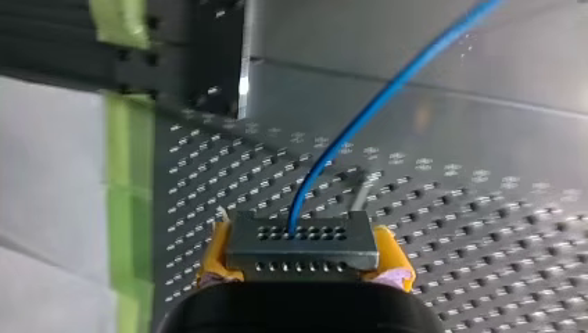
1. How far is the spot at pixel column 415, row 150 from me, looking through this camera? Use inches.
12.3 in, roughly.
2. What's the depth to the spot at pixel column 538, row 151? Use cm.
Close to 28.9 cm.
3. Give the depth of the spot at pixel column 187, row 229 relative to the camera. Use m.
The depth is 0.396 m.
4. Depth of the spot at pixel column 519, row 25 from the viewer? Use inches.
Maybe 10.7 in.
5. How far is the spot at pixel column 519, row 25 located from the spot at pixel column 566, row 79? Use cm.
Just about 4.7 cm.
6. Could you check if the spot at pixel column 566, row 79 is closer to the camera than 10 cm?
no
